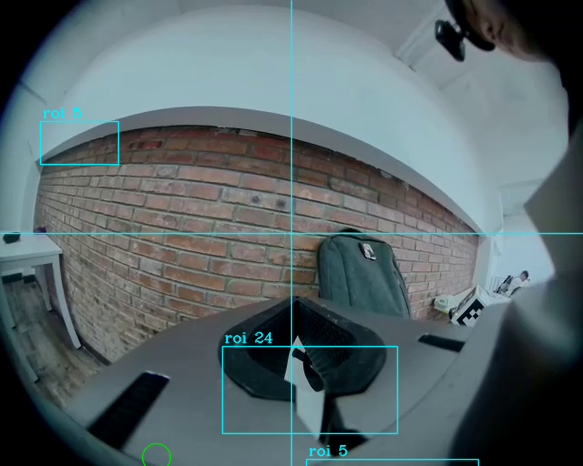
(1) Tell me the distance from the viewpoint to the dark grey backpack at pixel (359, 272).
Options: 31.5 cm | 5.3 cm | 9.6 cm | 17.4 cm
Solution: 31.5 cm
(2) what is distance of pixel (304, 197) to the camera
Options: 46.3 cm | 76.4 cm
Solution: 46.3 cm
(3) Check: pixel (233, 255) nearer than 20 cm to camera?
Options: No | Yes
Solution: No
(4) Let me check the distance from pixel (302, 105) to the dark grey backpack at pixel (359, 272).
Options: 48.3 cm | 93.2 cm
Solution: 48.3 cm
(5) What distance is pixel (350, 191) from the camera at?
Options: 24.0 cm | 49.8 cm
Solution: 49.8 cm
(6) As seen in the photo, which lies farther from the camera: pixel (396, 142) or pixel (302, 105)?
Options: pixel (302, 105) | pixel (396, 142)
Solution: pixel (396, 142)
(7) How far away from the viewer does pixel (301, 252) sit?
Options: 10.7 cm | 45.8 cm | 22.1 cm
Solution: 45.8 cm
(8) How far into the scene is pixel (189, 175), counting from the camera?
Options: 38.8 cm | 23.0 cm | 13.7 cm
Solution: 38.8 cm
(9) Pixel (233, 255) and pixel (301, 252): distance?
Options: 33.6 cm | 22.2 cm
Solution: 22.2 cm
